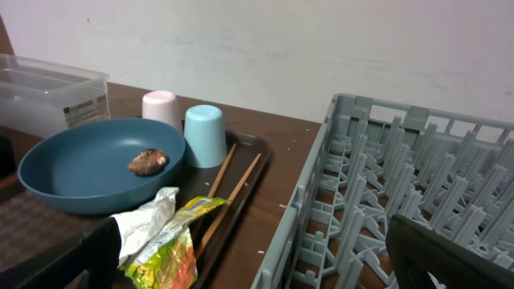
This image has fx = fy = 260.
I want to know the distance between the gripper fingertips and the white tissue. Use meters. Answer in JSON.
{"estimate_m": 0.212}

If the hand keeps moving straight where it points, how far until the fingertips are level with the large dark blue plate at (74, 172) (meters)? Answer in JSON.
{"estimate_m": 0.251}

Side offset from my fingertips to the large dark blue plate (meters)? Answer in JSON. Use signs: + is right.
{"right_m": -0.264}

